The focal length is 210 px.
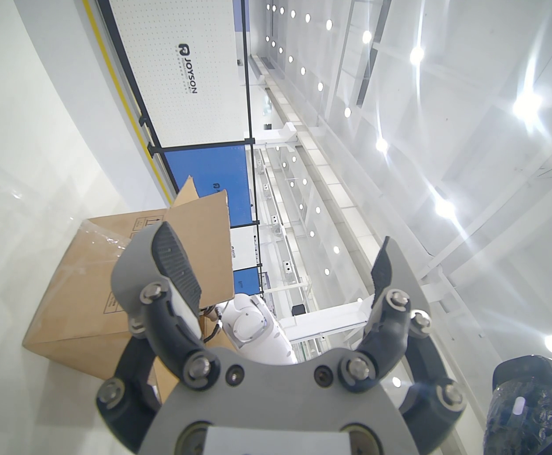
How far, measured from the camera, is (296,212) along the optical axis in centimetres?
801.7

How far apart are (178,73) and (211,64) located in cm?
30.8

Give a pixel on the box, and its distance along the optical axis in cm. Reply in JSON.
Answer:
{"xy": [98, 293], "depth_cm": 28.3}

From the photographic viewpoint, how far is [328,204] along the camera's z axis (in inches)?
255.18

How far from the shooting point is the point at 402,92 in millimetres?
3755

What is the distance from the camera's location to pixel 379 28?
12.474 feet

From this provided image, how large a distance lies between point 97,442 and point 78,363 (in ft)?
0.505

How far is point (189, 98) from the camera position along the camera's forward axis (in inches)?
78.95

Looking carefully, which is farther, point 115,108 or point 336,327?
point 336,327

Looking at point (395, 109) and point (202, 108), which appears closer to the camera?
point (202, 108)

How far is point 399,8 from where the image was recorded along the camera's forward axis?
326.8 centimetres

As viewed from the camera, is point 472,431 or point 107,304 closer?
point 107,304

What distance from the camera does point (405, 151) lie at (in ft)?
13.183

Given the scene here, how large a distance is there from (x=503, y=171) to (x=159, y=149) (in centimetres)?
438.6

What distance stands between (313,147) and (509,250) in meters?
5.377

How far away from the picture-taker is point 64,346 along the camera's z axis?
0.844ft

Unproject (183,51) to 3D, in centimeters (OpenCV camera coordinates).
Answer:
(-78.5, -149.4, 171.1)

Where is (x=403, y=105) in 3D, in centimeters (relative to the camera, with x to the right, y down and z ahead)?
(240.3, -230.7, 380.0)
